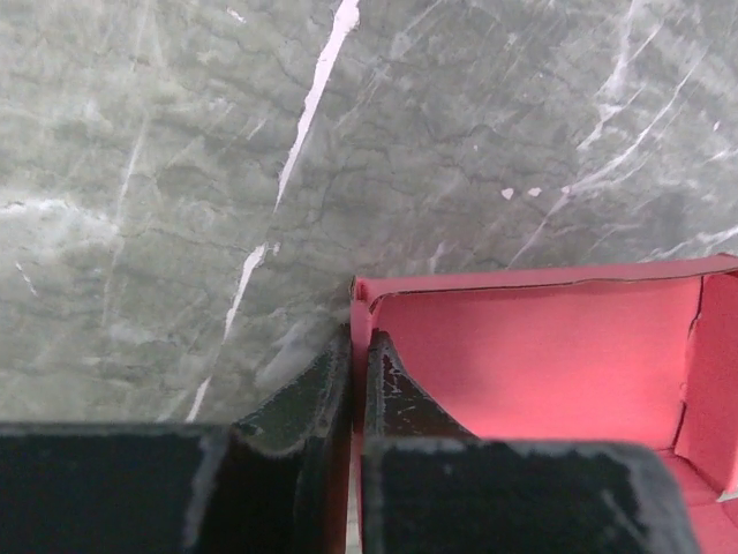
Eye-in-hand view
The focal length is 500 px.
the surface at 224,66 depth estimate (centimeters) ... 12.4
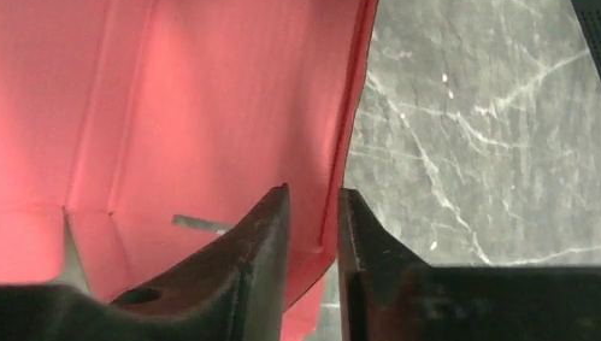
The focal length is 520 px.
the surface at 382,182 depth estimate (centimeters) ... 26.3
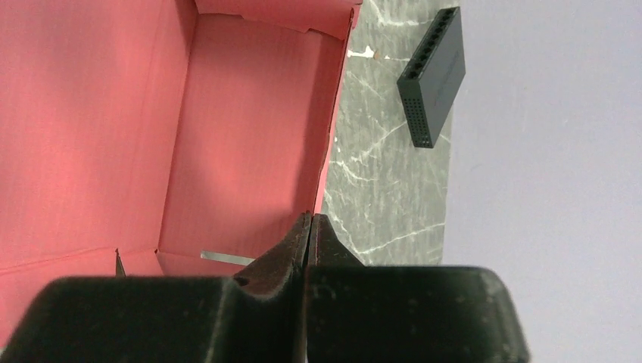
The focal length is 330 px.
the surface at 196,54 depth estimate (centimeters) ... 16.0
